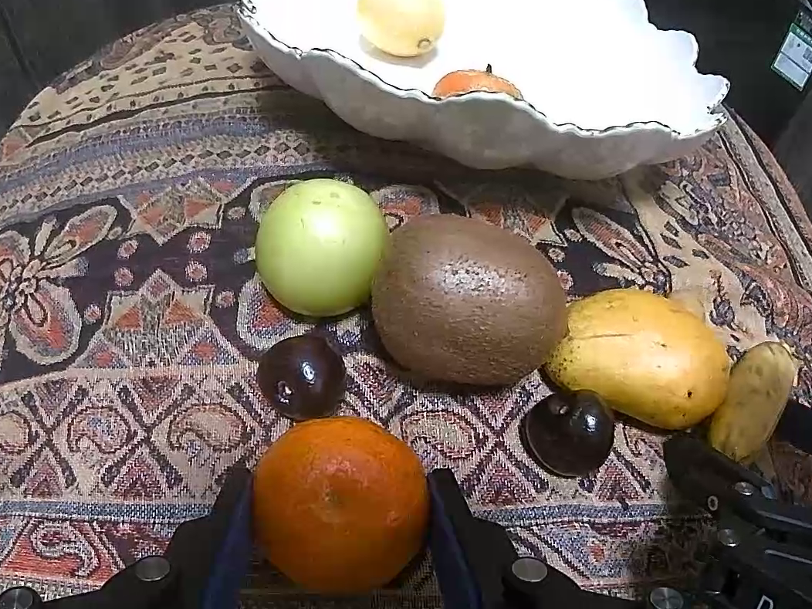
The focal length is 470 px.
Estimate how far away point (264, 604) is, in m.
0.126
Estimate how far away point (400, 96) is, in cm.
15.3
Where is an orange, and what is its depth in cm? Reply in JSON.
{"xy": [342, 505], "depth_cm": 10.1}
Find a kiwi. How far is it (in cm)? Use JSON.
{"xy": [465, 299], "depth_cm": 12.5}
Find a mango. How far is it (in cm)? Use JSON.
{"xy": [637, 356], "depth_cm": 13.3}
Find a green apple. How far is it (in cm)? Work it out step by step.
Position in the image: (322, 244)
Opposite edges: (309, 316), (331, 179)
Size in pixels = sqrt((331 - 309)**2 + (316 - 179)**2) = 139 px
Actual size ~ 4.7 cm
Distance from the camera = focal length * actual size / size in pixels = 470 * 4.7 / 139 = 15.9 cm
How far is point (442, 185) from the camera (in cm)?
20.6
